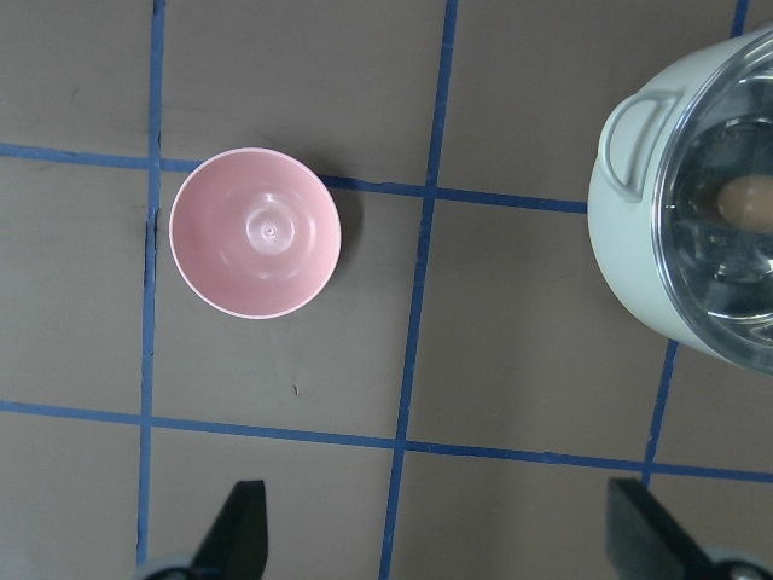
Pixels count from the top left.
What is the lateral distance, with direction, from the gripper tips to the lid, in cm? Just the number. Positive means right.
Answer:
+24.5
Report the lid's offset above or below the gripper's aim line in the end effector's frame. [cm] Just the number. Use signs: + is down.
Answer:
-8.2
how much further forward from the jaw tips to the lid
[cm] Just the number.
Answer:
29.3
What is the depth value of the egg, in cm? Just the number.
Answer:
42.5
does the gripper need to shift right to line up with the egg
(yes/no)
Answer:
Yes.
